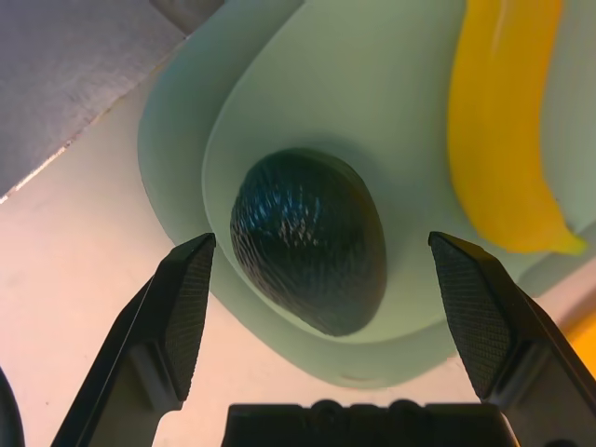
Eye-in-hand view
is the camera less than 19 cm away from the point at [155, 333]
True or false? true
